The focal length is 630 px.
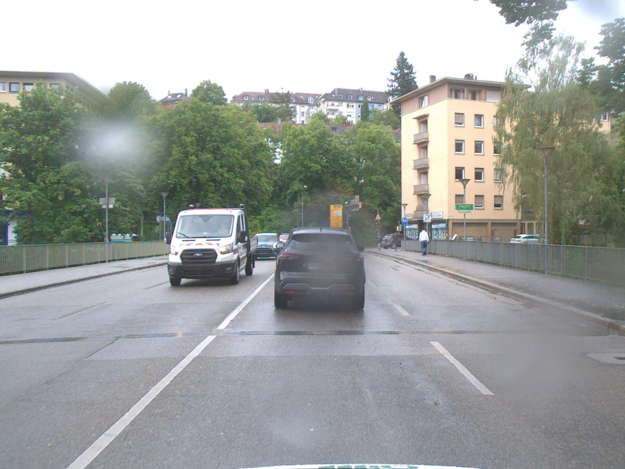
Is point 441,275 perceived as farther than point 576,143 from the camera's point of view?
No

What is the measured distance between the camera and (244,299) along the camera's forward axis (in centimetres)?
1415

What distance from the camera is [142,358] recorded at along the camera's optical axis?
7.97 meters

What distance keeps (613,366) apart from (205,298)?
9551 mm

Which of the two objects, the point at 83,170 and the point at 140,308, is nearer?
the point at 140,308

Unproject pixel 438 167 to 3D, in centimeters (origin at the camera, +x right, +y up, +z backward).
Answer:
(1415, 714, -7006)

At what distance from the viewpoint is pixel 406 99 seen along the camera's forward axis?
77337mm

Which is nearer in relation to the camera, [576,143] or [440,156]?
[576,143]

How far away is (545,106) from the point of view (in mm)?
56413

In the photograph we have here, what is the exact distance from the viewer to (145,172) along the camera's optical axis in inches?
2635

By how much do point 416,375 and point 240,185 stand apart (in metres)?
61.0

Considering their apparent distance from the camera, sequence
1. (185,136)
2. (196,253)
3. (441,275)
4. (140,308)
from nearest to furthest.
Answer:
(140,308) → (196,253) → (441,275) → (185,136)

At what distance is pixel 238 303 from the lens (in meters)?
13.4

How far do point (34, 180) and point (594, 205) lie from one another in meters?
48.3

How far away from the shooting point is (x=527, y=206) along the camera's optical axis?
5830 cm

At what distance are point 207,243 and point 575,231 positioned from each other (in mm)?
49018

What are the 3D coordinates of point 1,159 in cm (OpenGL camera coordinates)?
(-2522, 579, -5216)

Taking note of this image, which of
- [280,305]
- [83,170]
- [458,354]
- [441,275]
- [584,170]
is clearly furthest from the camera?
[584,170]

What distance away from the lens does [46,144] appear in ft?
181

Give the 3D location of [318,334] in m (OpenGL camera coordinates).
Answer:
(0.09, -1.48, -9.77)

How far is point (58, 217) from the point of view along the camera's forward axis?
52464 millimetres

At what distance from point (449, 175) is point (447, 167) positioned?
3.03ft

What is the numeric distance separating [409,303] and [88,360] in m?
7.70
